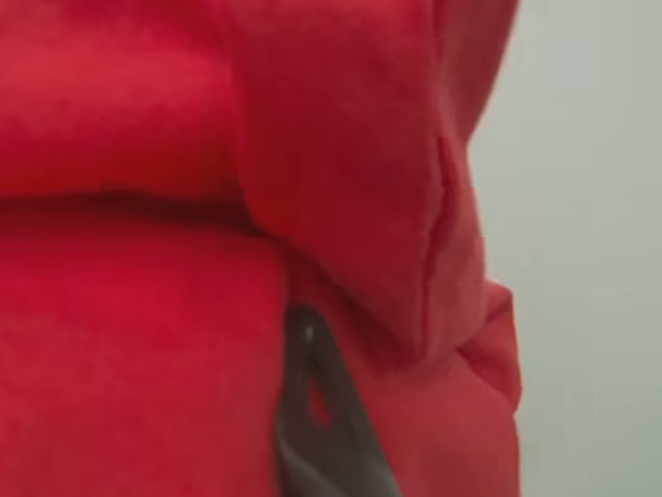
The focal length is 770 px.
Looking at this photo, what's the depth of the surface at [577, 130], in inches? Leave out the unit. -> 19.8
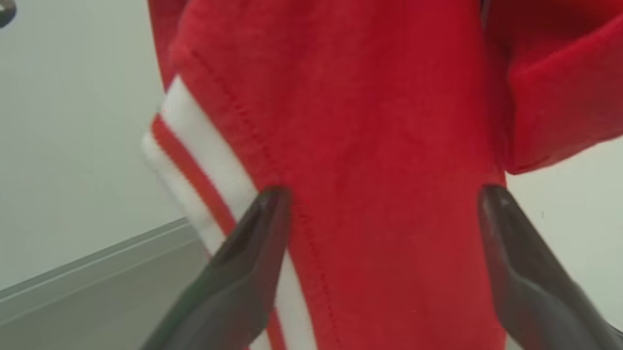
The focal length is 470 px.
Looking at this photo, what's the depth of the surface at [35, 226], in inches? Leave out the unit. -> 30.8
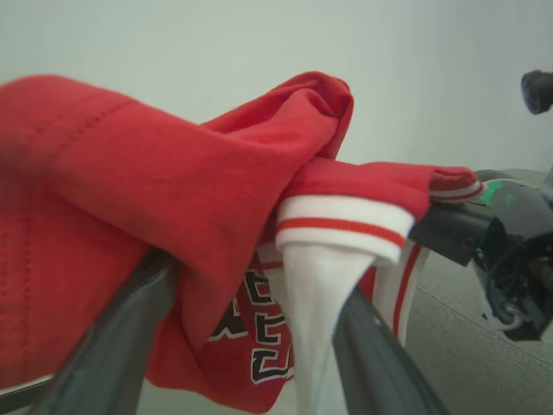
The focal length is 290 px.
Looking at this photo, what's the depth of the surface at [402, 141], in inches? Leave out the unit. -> 32.4
